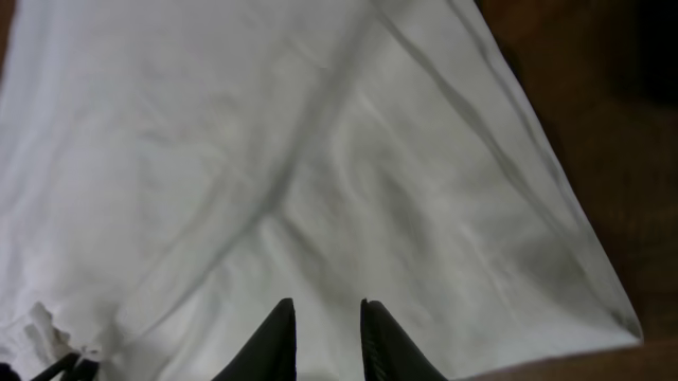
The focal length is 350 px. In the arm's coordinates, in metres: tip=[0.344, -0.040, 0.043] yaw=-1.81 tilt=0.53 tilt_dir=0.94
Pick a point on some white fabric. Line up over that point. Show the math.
White fabric: pixel (269, 149)
Spot straight below the gripper: (399, 247)
Offset right in the image ≈ -0.066 m
Offset up in the image ≈ 0.036 m
Image right, in the arm's axes = (cos(yaw), sin(yaw)) = (cos(-1.81), sin(-1.81)) = (-0.237, -0.972)
Image up, in the arm's axes = (-sin(yaw), cos(yaw)) = (0.972, -0.237)
Move = offset right × image right + offset up × image up = -0.066 × (-0.237, -0.972) + 0.036 × (0.972, -0.237) = (0.051, 0.056) m
New position = tip + move = (0.344, -0.040) + (0.051, 0.056) = (0.395, 0.016) m
Distance to move = √(0.051² + 0.056²) = 0.076 m
Lined up before moving (within 0.02 m)? 0.076 ≥ 0.02, so no
